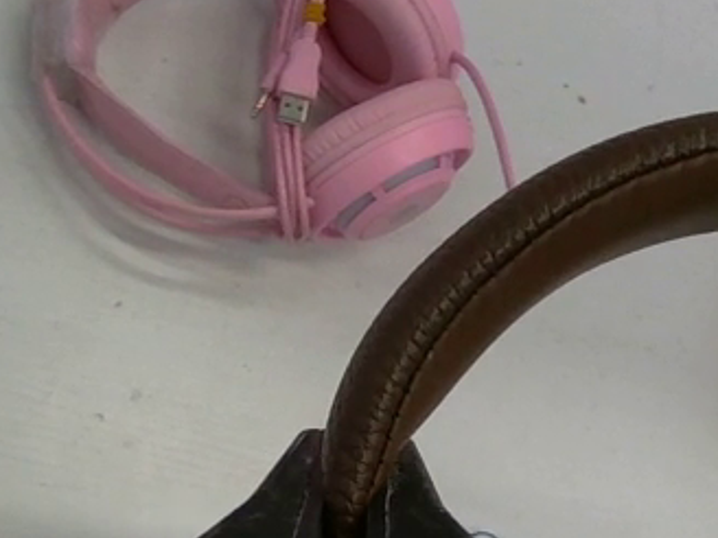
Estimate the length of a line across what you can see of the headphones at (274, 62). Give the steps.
Physical size ≈ 20.3 cm
Edges: (36, 62), (469, 62)
Apparent size = 469 − 36 = 433 px
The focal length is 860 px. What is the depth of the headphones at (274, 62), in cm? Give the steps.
Distance from the camera = focal length × physical size / apparent size = 860 × 20.3 / 433 = 40.3 cm
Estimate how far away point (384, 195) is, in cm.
41.1
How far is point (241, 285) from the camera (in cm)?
45.0
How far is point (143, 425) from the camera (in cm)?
41.1
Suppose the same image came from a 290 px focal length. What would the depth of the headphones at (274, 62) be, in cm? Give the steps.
Distance from the camera = focal length × physical size / apparent size = 290 × 20.3 / 433 = 13.6 cm
